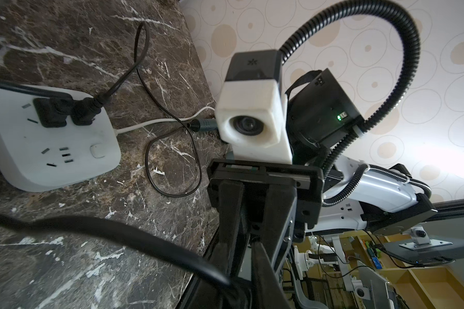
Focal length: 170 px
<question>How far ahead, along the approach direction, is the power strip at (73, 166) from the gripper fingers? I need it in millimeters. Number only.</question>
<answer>95</answer>
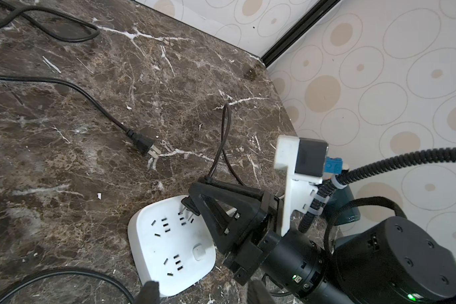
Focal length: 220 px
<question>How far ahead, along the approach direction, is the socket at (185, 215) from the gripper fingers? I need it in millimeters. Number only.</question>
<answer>166</answer>
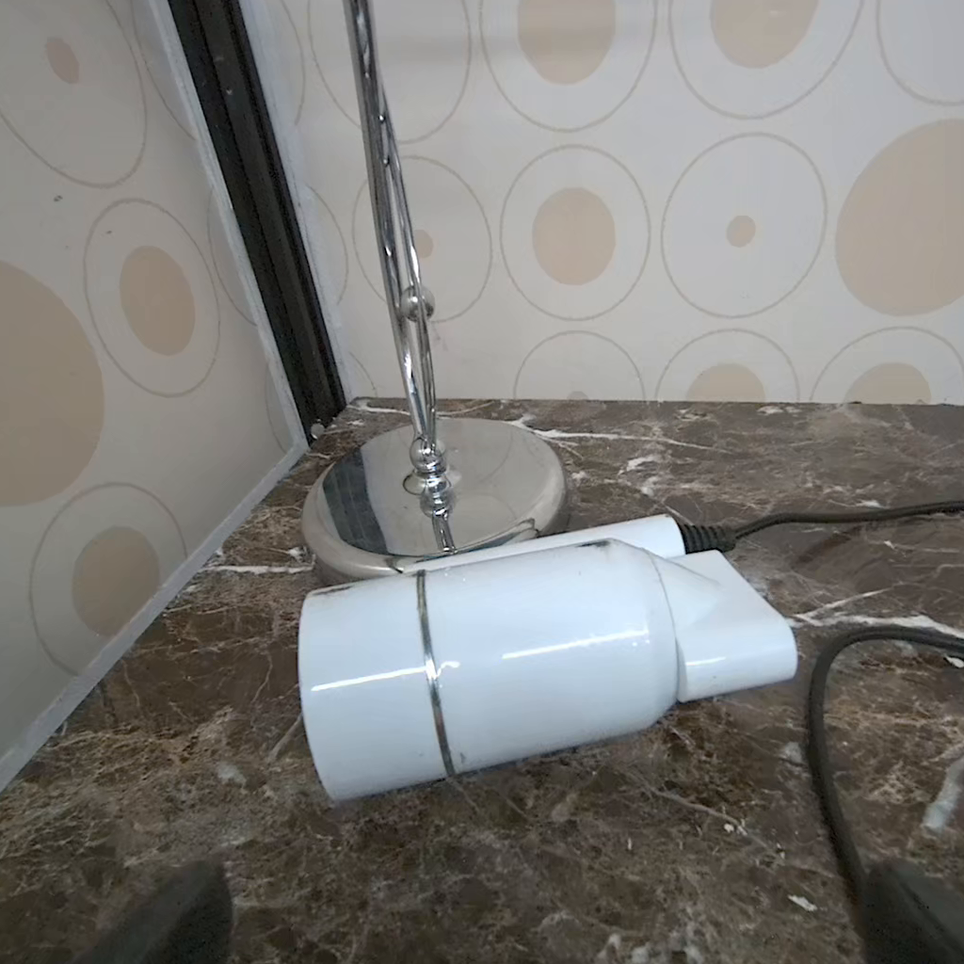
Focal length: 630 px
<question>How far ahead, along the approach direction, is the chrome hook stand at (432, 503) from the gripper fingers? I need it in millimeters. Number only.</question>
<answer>245</answer>
